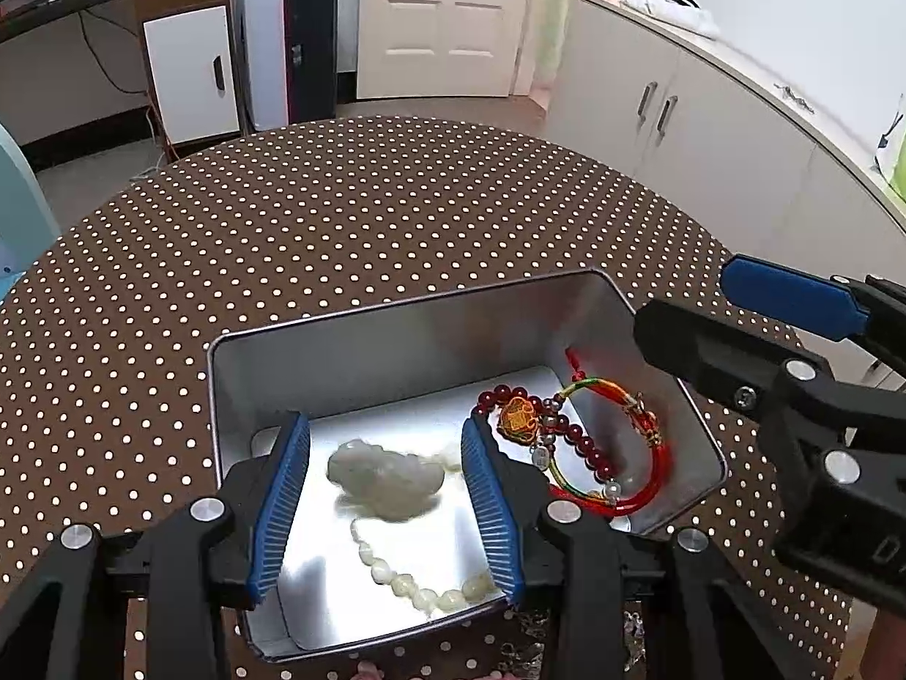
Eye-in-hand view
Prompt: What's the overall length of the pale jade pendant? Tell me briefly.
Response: 42 mm or so.

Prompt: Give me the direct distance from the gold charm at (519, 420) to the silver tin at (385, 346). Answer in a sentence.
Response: It comes to 69 mm.

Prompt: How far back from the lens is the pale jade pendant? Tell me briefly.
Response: Depth: 155 mm.

